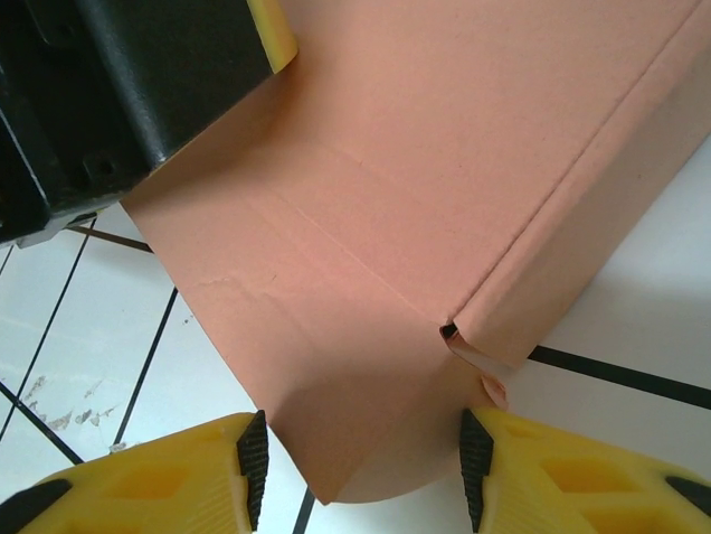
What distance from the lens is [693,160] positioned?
0.347ft

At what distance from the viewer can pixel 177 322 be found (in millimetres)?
187

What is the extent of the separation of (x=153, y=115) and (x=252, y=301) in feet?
0.153

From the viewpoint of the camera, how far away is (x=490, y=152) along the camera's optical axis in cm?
8.6

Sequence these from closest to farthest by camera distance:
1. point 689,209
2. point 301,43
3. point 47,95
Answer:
point 47,95, point 689,209, point 301,43

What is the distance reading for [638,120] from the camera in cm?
7.6

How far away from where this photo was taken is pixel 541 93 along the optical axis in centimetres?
8.4

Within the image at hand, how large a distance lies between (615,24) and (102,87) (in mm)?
96

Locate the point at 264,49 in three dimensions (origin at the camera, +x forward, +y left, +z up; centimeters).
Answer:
(10.1, 2.1, 5.0)

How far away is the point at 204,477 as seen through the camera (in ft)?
0.211

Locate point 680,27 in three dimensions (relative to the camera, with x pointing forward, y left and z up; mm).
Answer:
(75, -55, 40)

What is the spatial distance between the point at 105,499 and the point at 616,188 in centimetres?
10.1

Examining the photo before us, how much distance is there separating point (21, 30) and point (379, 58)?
0.073m

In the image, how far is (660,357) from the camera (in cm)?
9.7

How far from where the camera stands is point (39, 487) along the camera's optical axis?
62 millimetres

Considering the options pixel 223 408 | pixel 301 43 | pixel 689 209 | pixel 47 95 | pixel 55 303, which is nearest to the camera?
pixel 47 95

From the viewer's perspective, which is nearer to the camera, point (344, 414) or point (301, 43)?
point (344, 414)

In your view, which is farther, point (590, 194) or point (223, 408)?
point (223, 408)

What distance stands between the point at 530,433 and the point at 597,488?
1.2 cm

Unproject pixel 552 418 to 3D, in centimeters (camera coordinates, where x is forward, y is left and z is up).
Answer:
(10.4, -4.7, -3.6)

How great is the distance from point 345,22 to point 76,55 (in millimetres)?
69

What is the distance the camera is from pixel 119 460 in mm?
69

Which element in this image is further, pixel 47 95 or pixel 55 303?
pixel 55 303
